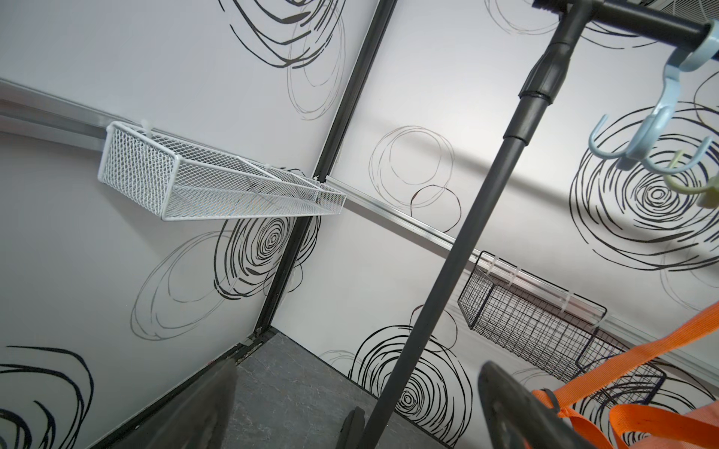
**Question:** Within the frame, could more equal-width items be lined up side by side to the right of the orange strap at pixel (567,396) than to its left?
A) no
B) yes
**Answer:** A)

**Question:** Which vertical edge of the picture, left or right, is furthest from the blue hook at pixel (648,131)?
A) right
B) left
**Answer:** B)

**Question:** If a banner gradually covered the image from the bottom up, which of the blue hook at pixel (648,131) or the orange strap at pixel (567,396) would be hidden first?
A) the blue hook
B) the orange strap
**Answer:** B)

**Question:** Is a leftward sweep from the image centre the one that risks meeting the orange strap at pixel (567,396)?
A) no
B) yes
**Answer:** A)

